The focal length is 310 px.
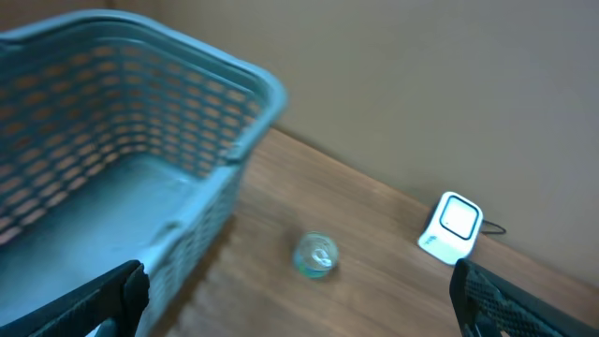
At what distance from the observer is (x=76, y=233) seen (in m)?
0.451

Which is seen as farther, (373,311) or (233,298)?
(373,311)

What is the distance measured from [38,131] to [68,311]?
44.5cm

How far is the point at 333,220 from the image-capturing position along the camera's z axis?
0.632 meters

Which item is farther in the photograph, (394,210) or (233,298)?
(394,210)

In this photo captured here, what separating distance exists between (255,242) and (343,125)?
0.338 metres

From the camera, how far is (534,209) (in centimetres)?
64.8

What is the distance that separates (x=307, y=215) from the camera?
2.048 feet

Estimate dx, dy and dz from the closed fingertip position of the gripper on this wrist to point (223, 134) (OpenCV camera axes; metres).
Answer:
(-0.122, -0.090, 0.392)

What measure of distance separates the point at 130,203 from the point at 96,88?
0.620 ft

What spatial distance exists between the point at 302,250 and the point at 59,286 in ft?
1.156

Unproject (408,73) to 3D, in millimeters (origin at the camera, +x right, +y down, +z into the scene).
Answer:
(210, -186, 586)

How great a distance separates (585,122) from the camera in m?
0.515

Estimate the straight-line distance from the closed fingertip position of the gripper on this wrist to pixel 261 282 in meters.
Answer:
0.443

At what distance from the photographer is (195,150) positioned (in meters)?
0.535

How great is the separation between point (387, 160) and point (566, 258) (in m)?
0.460

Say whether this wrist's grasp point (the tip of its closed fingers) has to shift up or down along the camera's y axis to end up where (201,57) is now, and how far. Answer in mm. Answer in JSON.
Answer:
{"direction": "up", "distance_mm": 190}

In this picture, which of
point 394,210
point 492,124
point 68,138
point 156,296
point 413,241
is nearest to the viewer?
point 156,296

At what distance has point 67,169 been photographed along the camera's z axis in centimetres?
46.0

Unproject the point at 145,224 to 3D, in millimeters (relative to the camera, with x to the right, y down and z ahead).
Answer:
(-253, 90, 493)

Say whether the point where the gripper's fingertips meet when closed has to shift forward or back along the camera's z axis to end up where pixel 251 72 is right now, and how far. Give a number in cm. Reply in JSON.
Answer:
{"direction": "forward", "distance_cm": 31.8}

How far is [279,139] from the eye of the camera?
76.2cm

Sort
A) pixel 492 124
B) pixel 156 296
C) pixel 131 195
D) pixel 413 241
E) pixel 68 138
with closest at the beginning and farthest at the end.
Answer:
pixel 156 296, pixel 68 138, pixel 131 195, pixel 492 124, pixel 413 241

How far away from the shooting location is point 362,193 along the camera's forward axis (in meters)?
0.708

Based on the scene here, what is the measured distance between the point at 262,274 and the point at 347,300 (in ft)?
0.504

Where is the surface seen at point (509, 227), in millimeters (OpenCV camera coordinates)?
(487, 136, 698)

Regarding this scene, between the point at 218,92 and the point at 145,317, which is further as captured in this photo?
the point at 218,92
